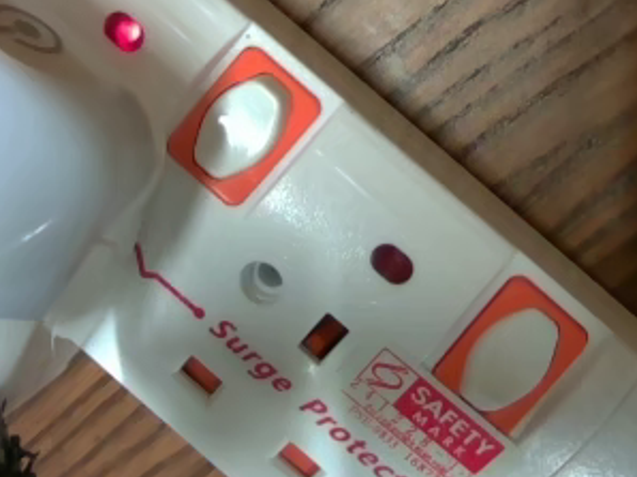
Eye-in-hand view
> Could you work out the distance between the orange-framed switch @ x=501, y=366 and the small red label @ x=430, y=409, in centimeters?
about 1.3 centimeters
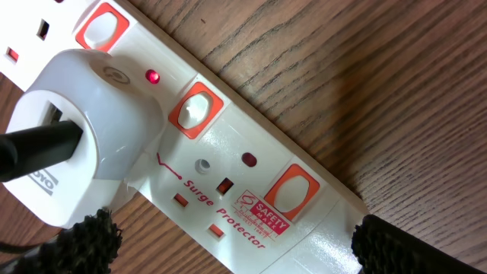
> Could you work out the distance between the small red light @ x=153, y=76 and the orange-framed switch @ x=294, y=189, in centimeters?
about 7.8 centimeters
